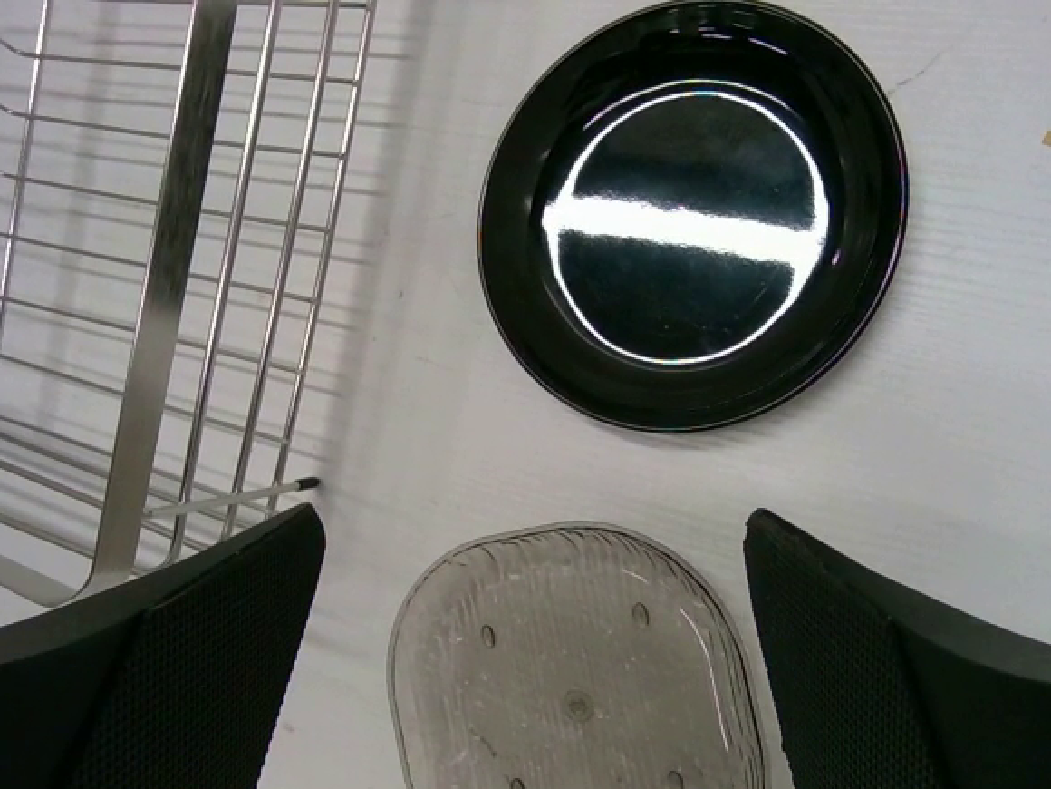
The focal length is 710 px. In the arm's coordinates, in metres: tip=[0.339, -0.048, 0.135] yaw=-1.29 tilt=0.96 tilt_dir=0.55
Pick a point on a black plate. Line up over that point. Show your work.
Black plate: at (696, 200)
Where the gripper would land: (663, 499)
Offset right in the image ≈ 0.014 m
Offset up in the image ≈ 0.106 m
Image right, in the arm's axes = (cos(yaw), sin(yaw)) = (cos(-1.29), sin(-1.29)) = (0.277, -0.961)
Image up, in the arm's axes = (-sin(yaw), cos(yaw)) = (0.961, 0.277)
Move = offset right × image right + offset up × image up = 0.014 × (0.277, -0.961) + 0.106 × (0.961, 0.277) = (0.106, 0.016) m
Goal = tip + move = (0.339, -0.048) + (0.106, 0.016) = (0.445, -0.032) m
Distance to move = √(0.106² + 0.016²) = 0.107 m
Lined up before the move (within 0.02 m)? 0.107 ≥ 0.02, so no
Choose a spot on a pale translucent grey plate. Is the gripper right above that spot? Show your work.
Pale translucent grey plate: at (571, 693)
Where the gripper would land: (663, 499)
Offset right in the image ≈ -0.037 m
Offset up in the image ≈ -0.078 m
Image right, in the arm's axes = (cos(yaw), sin(yaw)) = (cos(-1.29), sin(-1.29)) = (0.277, -0.961)
Image up, in the arm's axes = (-sin(yaw), cos(yaw)) = (0.961, 0.277)
Move = offset right × image right + offset up × image up = -0.037 × (0.277, -0.961) + (-0.078) × (0.961, 0.277) = (-0.085, 0.014) m
Goal = tip + move = (0.339, -0.048) + (-0.085, 0.014) = (0.254, -0.034) m
Distance to move = √((-0.085)² + 0.014²) = 0.086 m
Lined up (within 0.02 m)? 0.086 ≥ 0.02, so no
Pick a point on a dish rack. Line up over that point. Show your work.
Dish rack: at (136, 358)
Where the gripper would land: (663, 499)
Offset right in the image ≈ -0.134 m
Offset up in the image ≈ 0.043 m
Image right, in the arm's axes = (cos(yaw), sin(yaw)) = (cos(-1.29), sin(-1.29)) = (0.277, -0.961)
Image up, in the arm's axes = (-sin(yaw), cos(yaw)) = (0.961, 0.277)
Move = offset right × image right + offset up × image up = -0.134 × (0.277, -0.961) + 0.043 × (0.961, 0.277) = (0.004, 0.141) m
Goal = tip + move = (0.339, -0.048) + (0.004, 0.141) = (0.343, 0.093) m
Distance to move = √(0.004² + 0.141²) = 0.141 m
Lined up before the move (within 0.02 m)? 0.141 ≥ 0.02, so no
